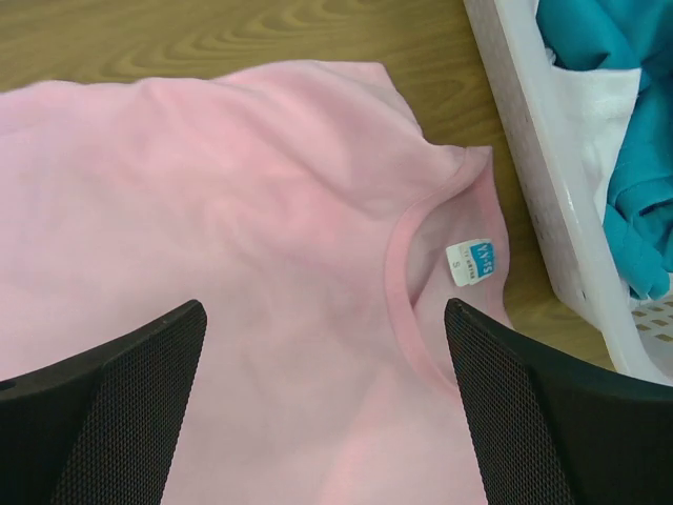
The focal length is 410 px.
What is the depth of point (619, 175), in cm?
18.1
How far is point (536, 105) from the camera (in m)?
0.164
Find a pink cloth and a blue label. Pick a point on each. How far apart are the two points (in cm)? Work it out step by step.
Pink cloth: at (279, 194), depth ≈ 26.0 cm
Blue label: at (482, 253), depth ≈ 24.8 cm
Offset in the image plane ≈ 12.9 cm
Depth offset = 26.0 - 24.8 = 1.2 cm
Distance = sqrt(offset in the image plane^2 + depth offset^2) = sqrt(12.9^2 + 1.2^2) = 13.0 cm
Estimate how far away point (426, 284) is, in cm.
26.3
